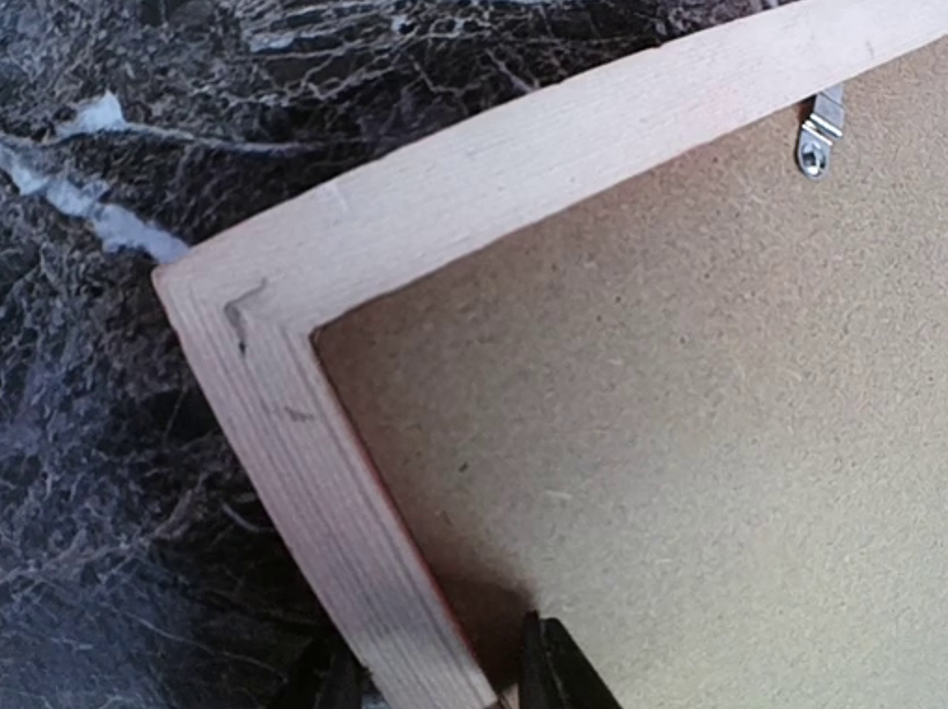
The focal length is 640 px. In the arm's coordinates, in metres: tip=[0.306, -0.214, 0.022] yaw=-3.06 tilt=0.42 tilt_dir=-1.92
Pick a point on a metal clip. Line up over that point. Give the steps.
Metal clip: at (824, 123)
Where the gripper would land: (440, 649)
Offset right in the picture ≈ 0.076 m
Offset up in the picture ≈ 0.087 m
Picture right, in the arm's axes = (cos(yaw), sin(yaw)) = (cos(-3.06), sin(-3.06)) = (-0.997, -0.082)
Picture up, in the arm's axes = (-sin(yaw), cos(yaw)) = (0.082, -0.997)
Move = offset right * picture right + offset up * picture up = 0.076 * (-0.997, -0.082) + 0.087 * (0.082, -0.997) = (-0.069, -0.093) m
Goal = tip + move = (0.306, -0.214) + (-0.069, -0.093) = (0.237, -0.307) m
Distance to move = sqrt((-0.069)^2 + (-0.093)^2) = 0.116 m
Lined up already (within 0.02 m)? 0.116 >= 0.02, so no
